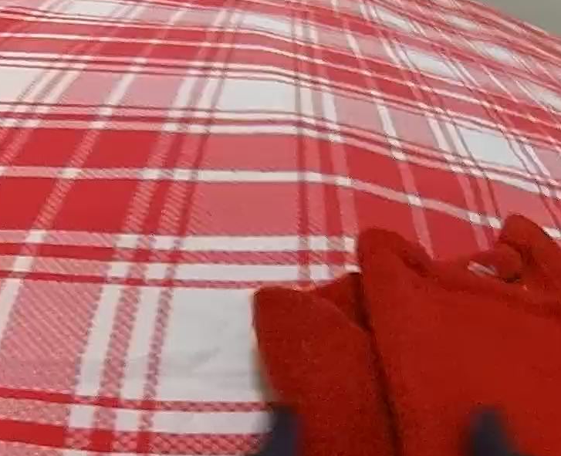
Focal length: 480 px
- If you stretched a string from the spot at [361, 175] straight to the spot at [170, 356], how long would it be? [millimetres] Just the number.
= 134
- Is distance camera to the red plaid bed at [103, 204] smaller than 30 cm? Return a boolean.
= true
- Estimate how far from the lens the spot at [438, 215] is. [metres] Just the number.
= 0.223
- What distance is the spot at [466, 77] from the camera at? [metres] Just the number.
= 0.424
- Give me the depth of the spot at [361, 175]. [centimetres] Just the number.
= 23.2
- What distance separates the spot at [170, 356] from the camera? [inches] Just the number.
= 5.6
